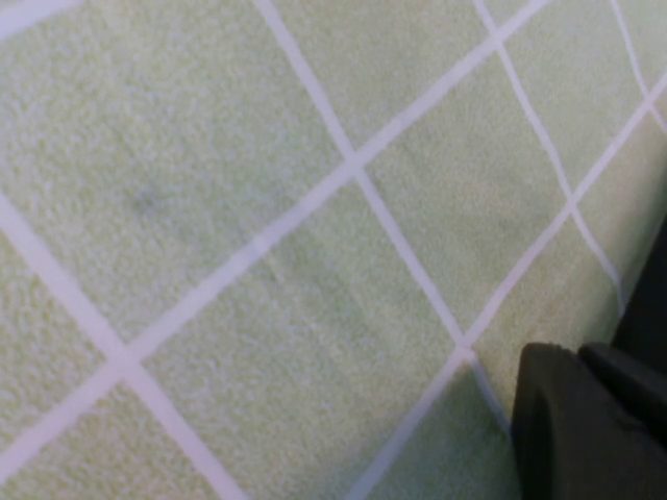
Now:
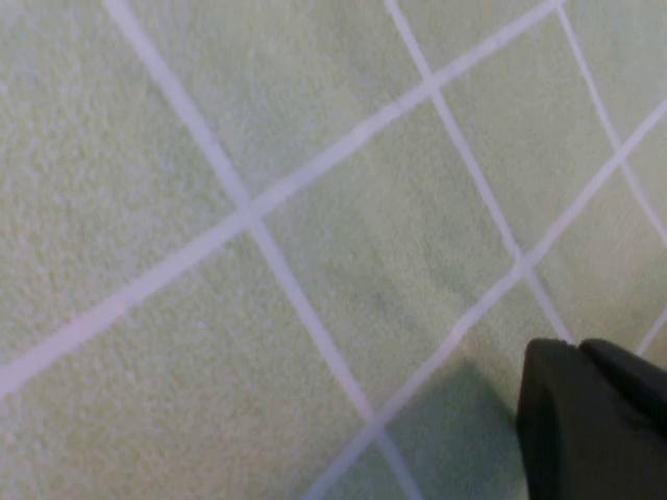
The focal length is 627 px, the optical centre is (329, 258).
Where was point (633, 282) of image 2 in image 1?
[508, 190]
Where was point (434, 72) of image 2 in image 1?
out of view
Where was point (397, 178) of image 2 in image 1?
[155, 44]
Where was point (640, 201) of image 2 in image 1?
[518, 95]
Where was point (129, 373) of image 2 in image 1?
out of view
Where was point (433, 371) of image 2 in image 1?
[216, 292]
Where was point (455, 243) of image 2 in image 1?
[251, 133]
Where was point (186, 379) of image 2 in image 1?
out of view
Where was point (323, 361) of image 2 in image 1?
[31, 280]
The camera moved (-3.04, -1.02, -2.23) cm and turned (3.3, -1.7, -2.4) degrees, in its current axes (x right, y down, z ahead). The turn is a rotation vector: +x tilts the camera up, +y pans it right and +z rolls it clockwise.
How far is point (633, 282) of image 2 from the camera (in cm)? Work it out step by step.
Same point in image 1: (508, 190)
Lens distortion: small
Without the rotation = (508, 190) rotated by (-3.3, 1.7, 2.4) degrees = (529, 234)
Shift in x = 529 − 633 = -104 px
Pixels from centre = 529 − 329 = 200 px
Depth = (focal length × move right − pixels from centre × move ahead) / shift = (627 × (-3.04) − 200 × (-2.23)) / (-104) = (-1906.08 − (-446)) / (-104) = -1460.08 / (-104) = 14.0 cm
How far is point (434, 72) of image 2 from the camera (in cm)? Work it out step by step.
Same point in image 1: out of view, so can't triangulate
Depth by eye ≈ 11.4 cm
